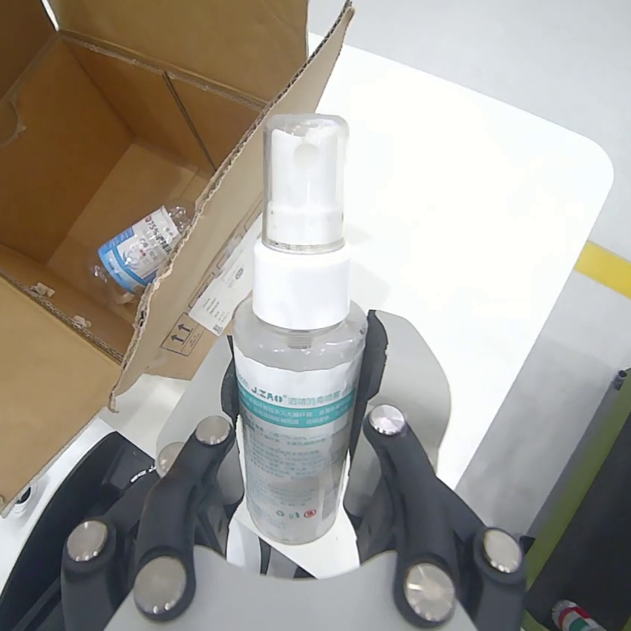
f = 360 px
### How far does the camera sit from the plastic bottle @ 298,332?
Approximately 93 millimeters.

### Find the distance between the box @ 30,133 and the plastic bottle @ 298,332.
Approximately 465 millimeters.

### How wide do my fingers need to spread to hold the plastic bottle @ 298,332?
Approximately 37 millimeters.

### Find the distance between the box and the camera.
Approximately 373 millimeters.

